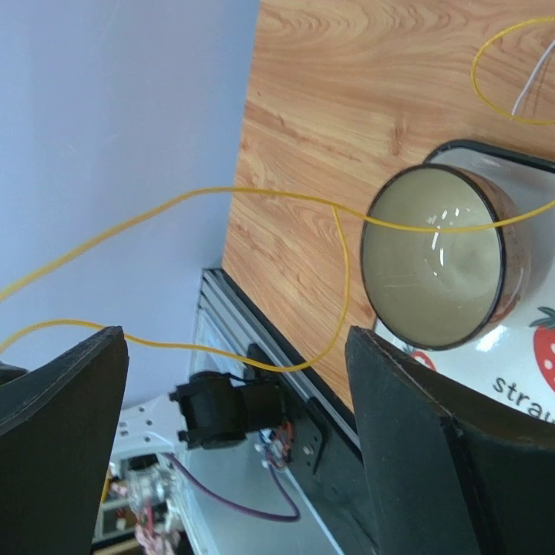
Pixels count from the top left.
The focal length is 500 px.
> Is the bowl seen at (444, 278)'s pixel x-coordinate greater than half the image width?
yes
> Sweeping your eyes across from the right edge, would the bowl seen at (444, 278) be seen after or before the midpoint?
before
